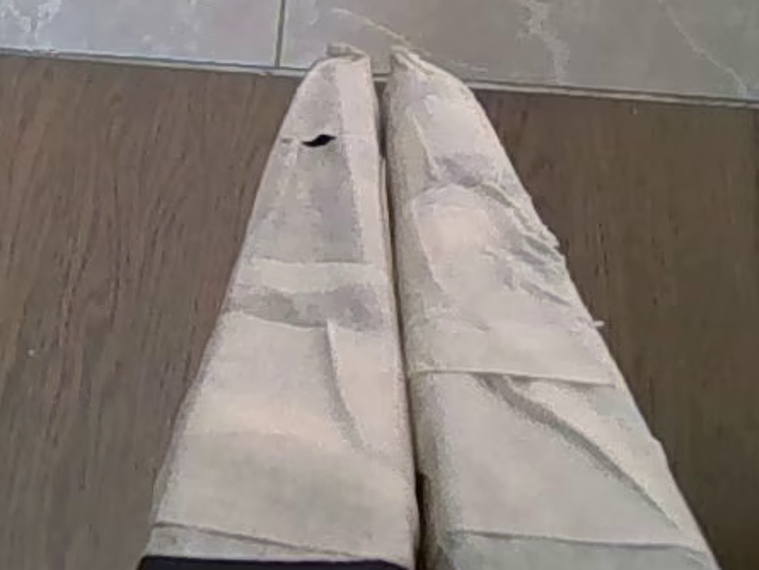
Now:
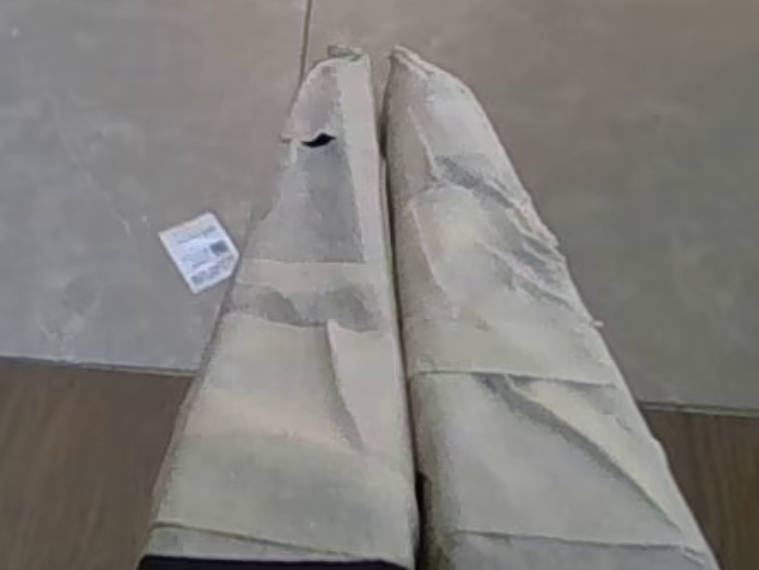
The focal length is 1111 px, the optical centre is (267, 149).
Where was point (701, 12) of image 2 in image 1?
out of view
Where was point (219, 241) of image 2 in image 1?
out of view
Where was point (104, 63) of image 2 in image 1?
out of view
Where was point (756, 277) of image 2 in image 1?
out of view
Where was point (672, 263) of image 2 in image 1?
out of view
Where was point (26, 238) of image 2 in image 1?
out of view
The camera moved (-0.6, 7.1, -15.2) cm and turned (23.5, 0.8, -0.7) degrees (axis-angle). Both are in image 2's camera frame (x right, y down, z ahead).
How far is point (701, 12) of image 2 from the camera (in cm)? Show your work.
Same point in image 1: out of view, so can't triangulate
Estimated depth ≈ 116.0 cm
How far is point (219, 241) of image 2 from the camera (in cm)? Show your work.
Same point in image 1: out of view, so can't triangulate
Estimated depth ≈ 94.7 cm
